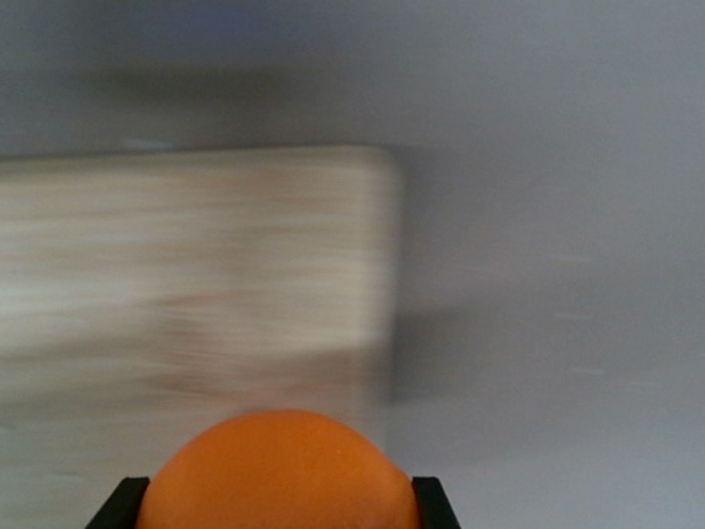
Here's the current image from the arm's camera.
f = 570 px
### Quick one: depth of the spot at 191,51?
13.4 centimetres.

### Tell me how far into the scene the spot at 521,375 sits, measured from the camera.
About 21.3 centimetres.

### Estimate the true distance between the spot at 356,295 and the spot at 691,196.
11.6 centimetres or so.

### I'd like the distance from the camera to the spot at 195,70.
The depth is 13.6 centimetres.

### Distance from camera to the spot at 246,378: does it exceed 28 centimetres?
no

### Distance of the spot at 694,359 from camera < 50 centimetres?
yes

